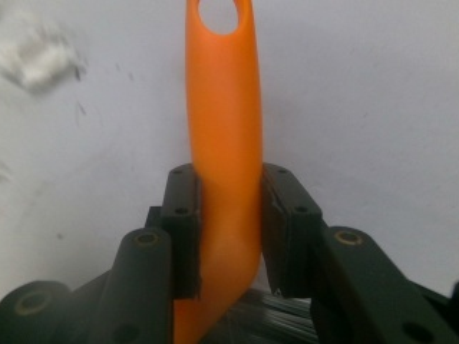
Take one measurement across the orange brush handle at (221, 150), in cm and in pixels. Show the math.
Actual size ≈ 8.1 cm
Edges: (215, 320), (226, 35)
Size in pixels = √((226 − 215)² + (320 − 35)²) = 285 px
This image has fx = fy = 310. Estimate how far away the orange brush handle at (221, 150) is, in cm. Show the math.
Distance from the camera = focal length × actual size ÷ size in pixels = 310 × 8.1 ÷ 285 = 8.8 cm
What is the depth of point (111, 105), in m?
0.16
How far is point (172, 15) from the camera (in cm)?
17.7
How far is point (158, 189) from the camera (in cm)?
13.9
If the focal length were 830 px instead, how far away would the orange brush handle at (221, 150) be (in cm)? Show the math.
Distance from the camera = focal length × actual size ÷ size in pixels = 830 × 8.1 ÷ 285 = 23.6 cm
